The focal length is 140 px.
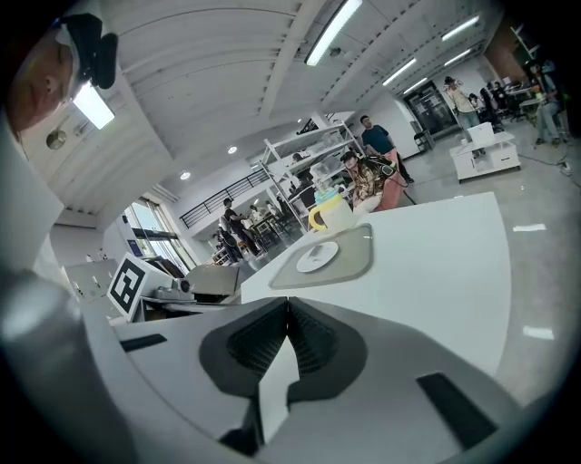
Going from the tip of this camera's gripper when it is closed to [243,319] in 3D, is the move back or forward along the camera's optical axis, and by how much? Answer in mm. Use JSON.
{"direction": "back", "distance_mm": 40}

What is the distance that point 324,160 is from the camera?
2.392m

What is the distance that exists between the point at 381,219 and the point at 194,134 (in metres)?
2.890

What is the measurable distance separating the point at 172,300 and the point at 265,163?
262.5cm

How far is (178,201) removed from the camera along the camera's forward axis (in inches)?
185.63

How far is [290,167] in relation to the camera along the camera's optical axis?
6.519 ft

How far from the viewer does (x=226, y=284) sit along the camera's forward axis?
7.715ft

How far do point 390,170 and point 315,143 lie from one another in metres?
1.865

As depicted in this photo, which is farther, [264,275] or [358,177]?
[358,177]

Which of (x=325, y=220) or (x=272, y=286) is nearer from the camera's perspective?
(x=272, y=286)

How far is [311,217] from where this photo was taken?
23.06 inches

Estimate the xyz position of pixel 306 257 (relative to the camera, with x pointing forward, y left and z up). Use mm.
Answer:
(489, -58, -103)

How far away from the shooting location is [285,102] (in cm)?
237.9

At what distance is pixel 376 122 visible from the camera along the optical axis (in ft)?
12.329

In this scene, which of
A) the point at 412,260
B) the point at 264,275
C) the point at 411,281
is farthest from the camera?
the point at 264,275

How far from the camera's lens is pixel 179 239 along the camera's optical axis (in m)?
4.895

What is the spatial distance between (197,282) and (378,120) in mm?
7101

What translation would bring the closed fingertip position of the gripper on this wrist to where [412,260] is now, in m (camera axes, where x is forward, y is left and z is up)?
(0.096, -0.236, -0.005)

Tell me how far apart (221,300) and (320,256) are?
228.3 cm

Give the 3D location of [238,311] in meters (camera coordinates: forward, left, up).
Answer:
(0.074, 0.032, -0.050)

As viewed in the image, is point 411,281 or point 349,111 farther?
point 349,111

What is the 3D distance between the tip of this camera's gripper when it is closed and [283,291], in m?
0.317

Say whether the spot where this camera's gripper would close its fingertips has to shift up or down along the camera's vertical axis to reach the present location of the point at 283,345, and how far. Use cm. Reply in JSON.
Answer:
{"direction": "down", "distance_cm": 16.8}

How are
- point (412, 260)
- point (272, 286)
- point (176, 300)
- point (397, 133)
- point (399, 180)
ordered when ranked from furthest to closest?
1. point (397, 133)
2. point (399, 180)
3. point (272, 286)
4. point (412, 260)
5. point (176, 300)

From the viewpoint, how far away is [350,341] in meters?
0.049

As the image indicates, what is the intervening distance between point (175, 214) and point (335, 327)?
6.723 metres

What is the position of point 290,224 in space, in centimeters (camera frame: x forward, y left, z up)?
(445.2, -2.2, 17.1)
